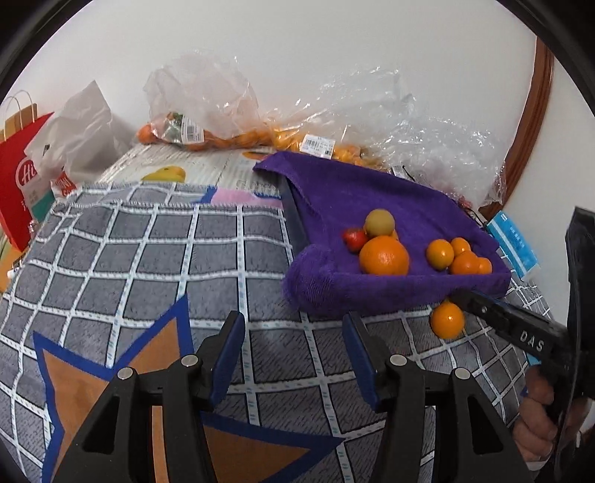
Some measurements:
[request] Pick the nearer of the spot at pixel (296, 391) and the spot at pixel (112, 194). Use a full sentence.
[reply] Out of the spot at pixel (296, 391) and the spot at pixel (112, 194), closest to the camera is the spot at pixel (296, 391).
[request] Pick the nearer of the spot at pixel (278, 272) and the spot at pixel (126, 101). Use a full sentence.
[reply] Out of the spot at pixel (278, 272) and the spot at pixel (126, 101), closest to the camera is the spot at pixel (278, 272).
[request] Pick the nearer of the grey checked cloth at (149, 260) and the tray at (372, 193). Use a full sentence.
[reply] Out of the grey checked cloth at (149, 260) and the tray at (372, 193), closest to the camera is the grey checked cloth.
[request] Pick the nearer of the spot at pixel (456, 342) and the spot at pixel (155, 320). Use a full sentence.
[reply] Out of the spot at pixel (456, 342) and the spot at pixel (155, 320), closest to the camera is the spot at pixel (155, 320).
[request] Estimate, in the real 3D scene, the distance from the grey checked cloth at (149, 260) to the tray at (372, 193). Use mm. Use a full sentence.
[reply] The Euclidean distance from the grey checked cloth at (149, 260) to the tray at (372, 193) measures 300 mm.
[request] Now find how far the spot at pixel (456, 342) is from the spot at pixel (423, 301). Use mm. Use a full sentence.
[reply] From the spot at pixel (423, 301) to the spot at pixel (456, 342) it is 59 mm.
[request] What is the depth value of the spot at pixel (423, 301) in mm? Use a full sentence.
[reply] Along the camera's viewing axis, the spot at pixel (423, 301) is 171 mm out.
